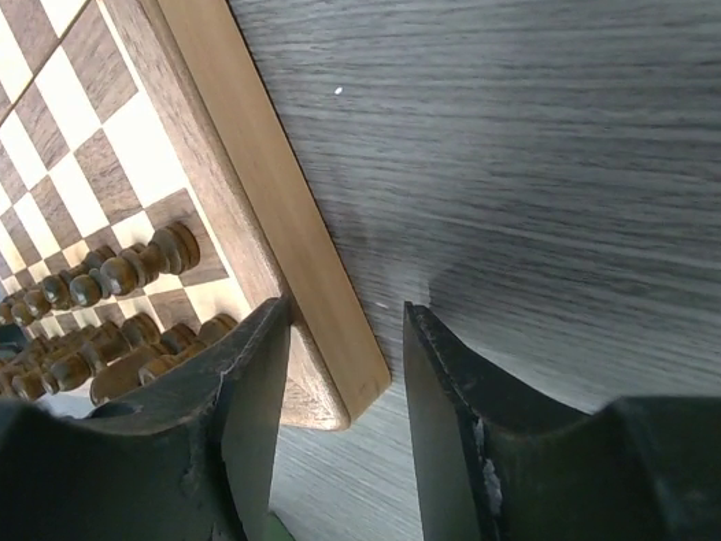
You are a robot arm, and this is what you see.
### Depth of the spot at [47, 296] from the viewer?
7.8in or so.

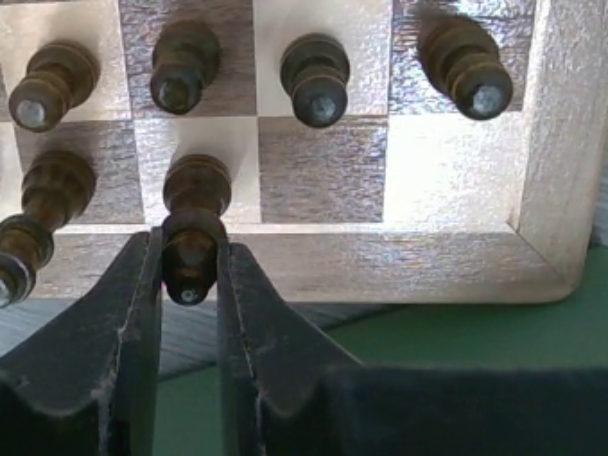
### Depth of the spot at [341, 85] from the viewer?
5.5in or so.

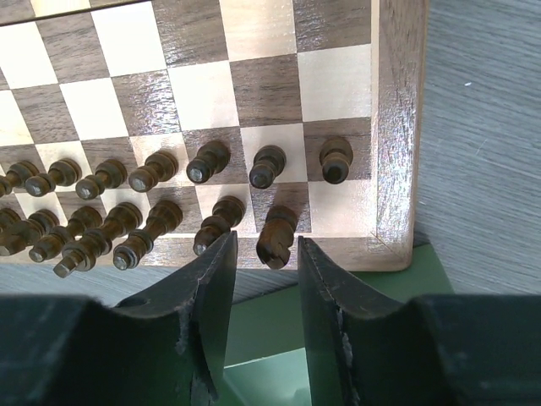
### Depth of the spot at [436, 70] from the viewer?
6.2in or so.

